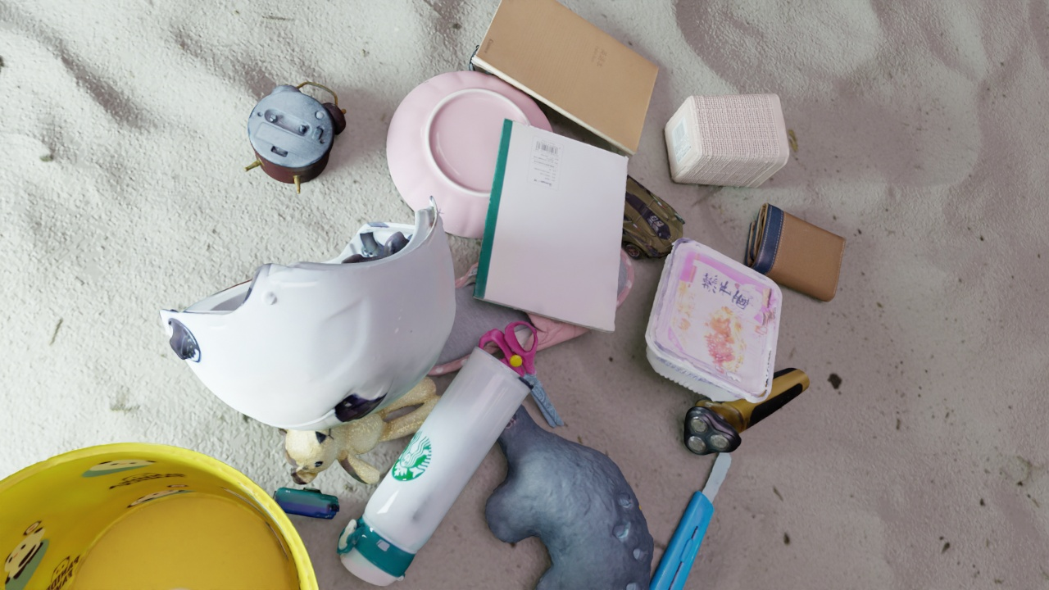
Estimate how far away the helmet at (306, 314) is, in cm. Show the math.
Edges: (171, 349), (447, 239)
Actual size across the view ≈ 25.2 cm
Size in pixels = √((447 - 171)² + (349 - 239)²) = 297 px
Focal length ≈ 750 px
Depth = focal length · actual size / size in pixels = 750 · 25.2 / 297 = 63.6 cm
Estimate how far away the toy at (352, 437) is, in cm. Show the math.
Edges: (285, 454), (439, 396)
Actual size across the view ≈ 15.3 cm
Size in pixels = √((439 - 285)² + (454 - 396)²) = 165 px
Depth = focal length · actual size / size in pixels = 750 · 15.3 / 165 = 69.5 cm
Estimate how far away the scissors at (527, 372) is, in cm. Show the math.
Edges: (482, 335), (563, 425)
Actual size across the view ≈ 12.1 cm
Size in pixels = √((563 - 482)² + (425 - 335)²) = 121 px
Depth = focal length · actual size / size in pixels = 750 · 12.1 / 121 = 75.0 cm
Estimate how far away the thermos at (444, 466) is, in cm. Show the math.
Edges: (504, 363), (357, 577)
Actual size across the view ≈ 23.7 cm
Size in pixels = √((504 - 357)² + (577 - 363)²) = 260 px
Depth = focal length · actual size / size in pixels = 750 · 23.7 / 260 = 68.4 cm
